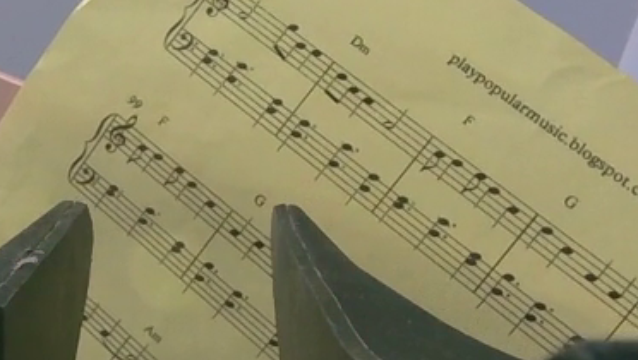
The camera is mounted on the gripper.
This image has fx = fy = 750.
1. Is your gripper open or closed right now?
My gripper is open, with a gap between its two jaws.
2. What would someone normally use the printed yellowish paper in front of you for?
It is normally read by a musician while playing a piece of music.
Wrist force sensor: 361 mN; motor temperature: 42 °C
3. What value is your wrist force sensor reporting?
361 mN
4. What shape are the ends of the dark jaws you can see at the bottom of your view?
They narrow toward blunt, angled tips.
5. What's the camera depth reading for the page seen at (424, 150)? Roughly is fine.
175 millimetres.
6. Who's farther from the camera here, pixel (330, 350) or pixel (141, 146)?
Pixel (141, 146).
